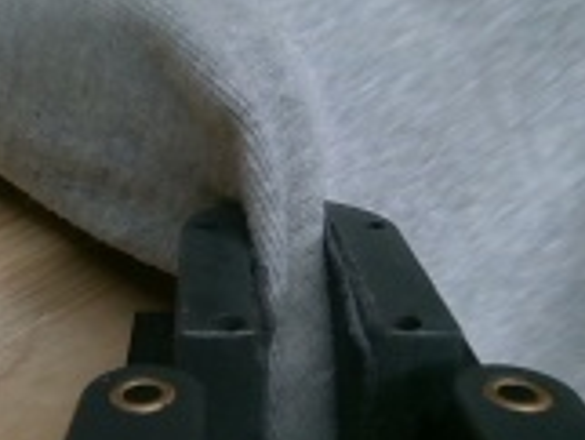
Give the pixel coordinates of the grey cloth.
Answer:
(448, 63)

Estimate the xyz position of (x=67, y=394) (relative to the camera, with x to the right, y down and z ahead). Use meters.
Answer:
(-0.035, 0.027, 0.119)

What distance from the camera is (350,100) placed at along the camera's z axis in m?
0.16

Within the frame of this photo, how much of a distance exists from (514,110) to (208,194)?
99 mm

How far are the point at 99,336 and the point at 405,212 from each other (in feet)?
0.20

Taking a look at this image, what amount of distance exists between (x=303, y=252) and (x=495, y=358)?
6.1cm

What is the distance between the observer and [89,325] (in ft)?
0.41

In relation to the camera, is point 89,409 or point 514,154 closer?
point 89,409

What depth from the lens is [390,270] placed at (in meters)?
0.09

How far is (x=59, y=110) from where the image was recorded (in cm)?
9.6

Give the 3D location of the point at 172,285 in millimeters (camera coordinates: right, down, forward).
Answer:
(-19, 11, 125)

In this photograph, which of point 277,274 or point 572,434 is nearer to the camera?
point 572,434

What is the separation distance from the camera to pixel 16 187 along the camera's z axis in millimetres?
129

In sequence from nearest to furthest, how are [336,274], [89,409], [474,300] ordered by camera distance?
[89,409] → [336,274] → [474,300]

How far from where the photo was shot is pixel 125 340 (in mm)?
126

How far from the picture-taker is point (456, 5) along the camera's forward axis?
0.606 feet

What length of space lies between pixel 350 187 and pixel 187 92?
0.184 ft

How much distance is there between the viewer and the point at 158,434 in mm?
65
